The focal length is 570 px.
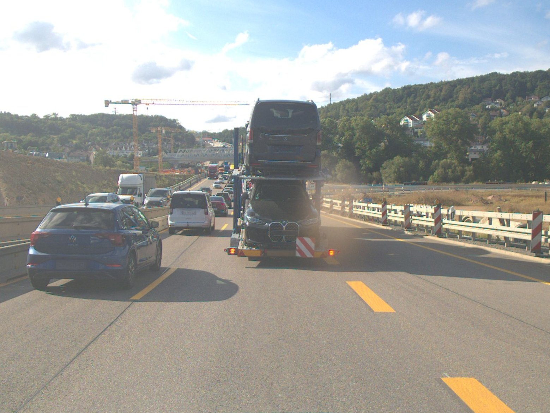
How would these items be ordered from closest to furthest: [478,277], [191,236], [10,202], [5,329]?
[5,329] < [478,277] < [191,236] < [10,202]

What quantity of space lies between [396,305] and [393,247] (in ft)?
33.6

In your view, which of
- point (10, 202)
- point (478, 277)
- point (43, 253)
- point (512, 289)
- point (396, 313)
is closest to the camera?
point (396, 313)

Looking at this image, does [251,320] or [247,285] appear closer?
[251,320]

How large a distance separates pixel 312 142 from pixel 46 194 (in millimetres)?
43226

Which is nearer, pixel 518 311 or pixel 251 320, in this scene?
pixel 251 320

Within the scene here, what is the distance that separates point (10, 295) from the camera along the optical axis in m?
8.95

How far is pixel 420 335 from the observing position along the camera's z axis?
664cm

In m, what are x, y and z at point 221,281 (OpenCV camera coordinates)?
(-1.03, 1.36, 10.89)

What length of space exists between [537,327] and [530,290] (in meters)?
3.20

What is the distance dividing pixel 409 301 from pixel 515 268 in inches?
230

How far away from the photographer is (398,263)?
14204 millimetres

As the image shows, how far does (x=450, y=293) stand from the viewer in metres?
9.62

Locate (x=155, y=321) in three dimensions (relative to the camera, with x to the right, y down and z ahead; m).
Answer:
(-1.53, 1.40, 7.28)

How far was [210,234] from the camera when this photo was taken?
80.0 ft

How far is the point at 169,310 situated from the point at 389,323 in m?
3.04

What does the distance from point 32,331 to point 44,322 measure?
426mm

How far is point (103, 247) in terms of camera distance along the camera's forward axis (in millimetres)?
9018

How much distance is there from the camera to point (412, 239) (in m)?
22.6

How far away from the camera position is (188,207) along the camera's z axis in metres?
23.9

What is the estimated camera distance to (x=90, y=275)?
8.94 m

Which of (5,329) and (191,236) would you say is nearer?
(5,329)

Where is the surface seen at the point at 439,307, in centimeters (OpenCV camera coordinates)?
(239, 140, 832)
